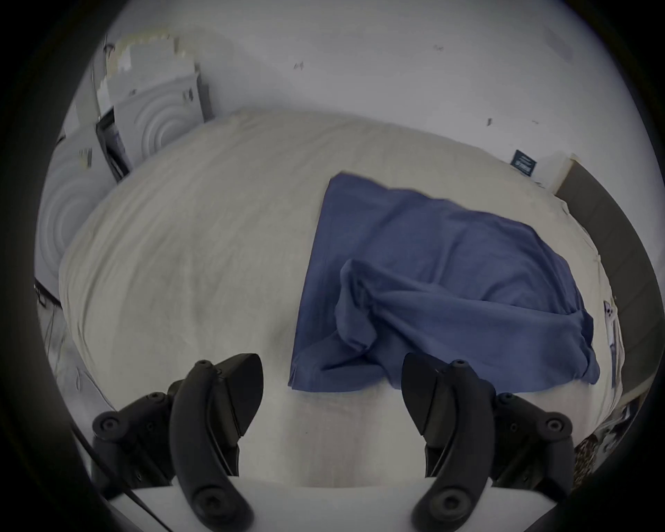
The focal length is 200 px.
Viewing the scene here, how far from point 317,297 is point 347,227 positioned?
0.105m

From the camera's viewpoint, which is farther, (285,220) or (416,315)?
(285,220)

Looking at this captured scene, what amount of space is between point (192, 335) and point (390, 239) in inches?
10.30

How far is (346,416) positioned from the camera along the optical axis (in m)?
0.137

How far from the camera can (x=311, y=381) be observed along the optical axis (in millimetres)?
145

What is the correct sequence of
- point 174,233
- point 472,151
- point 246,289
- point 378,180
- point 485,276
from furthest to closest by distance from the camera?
point 472,151
point 378,180
point 174,233
point 485,276
point 246,289

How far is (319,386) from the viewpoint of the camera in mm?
145

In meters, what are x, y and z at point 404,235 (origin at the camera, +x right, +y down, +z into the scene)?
(0.096, -0.042, 0.253)

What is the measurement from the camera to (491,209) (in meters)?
0.339

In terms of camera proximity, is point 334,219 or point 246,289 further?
point 334,219

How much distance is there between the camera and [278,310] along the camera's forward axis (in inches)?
7.52

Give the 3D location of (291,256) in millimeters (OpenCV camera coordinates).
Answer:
(-49, -12, 230)

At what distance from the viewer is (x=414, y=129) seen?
2.279ft

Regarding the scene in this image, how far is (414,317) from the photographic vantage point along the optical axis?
0.181 meters

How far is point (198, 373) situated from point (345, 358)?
12.7 centimetres

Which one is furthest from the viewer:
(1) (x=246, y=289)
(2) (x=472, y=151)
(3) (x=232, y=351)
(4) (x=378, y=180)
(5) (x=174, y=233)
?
(2) (x=472, y=151)

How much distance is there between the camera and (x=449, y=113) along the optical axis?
0.645 m

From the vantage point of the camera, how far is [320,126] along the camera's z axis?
1.825ft

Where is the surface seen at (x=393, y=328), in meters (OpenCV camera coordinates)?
(0.058, 0.059, 0.176)

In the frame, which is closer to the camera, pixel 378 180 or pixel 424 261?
pixel 424 261

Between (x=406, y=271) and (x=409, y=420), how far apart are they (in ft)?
0.528

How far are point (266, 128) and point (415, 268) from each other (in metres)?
0.657

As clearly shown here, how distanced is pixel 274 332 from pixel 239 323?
39mm
